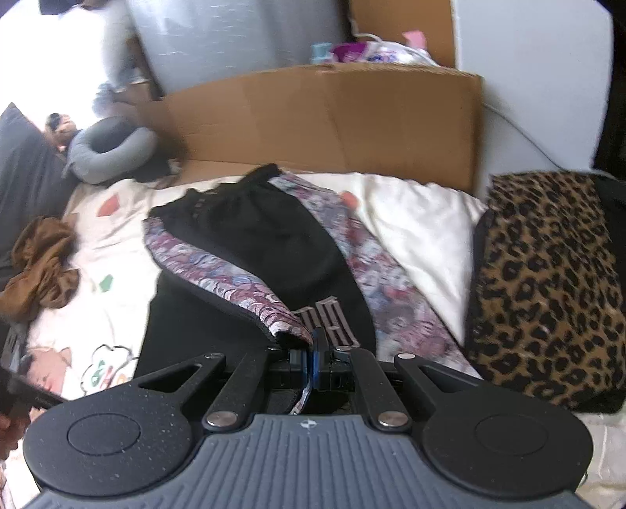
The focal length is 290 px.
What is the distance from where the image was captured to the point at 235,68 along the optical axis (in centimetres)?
50.3

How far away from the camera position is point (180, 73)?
1.831 feet

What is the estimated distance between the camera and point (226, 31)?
433 millimetres

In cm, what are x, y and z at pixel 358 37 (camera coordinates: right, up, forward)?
(10.7, 52.4, 49.8)

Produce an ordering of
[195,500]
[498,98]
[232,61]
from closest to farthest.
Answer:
1. [195,500]
2. [498,98]
3. [232,61]

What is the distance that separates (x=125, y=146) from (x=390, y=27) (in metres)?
0.728

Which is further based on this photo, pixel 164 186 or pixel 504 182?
pixel 164 186

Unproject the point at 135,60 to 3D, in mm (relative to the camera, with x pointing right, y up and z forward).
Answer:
(-496, 589, 545)

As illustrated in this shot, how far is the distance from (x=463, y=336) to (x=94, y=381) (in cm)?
52.1

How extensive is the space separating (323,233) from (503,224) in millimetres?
244

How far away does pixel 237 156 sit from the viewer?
26.20 inches

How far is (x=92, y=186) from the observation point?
0.661 metres

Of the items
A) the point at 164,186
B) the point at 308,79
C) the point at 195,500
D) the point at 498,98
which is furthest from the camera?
the point at 164,186

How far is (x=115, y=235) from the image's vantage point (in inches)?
22.10

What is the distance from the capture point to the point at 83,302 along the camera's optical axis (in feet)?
1.493

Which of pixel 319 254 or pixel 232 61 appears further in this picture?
pixel 232 61

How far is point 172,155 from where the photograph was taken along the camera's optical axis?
2.501 ft

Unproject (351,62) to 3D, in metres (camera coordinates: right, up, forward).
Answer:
(0.071, 0.359, 0.408)

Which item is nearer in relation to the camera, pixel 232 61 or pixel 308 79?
pixel 308 79

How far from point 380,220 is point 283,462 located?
0.395 metres

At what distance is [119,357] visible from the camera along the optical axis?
1.178 feet

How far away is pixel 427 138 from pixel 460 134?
53 millimetres

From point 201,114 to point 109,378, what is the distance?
611mm
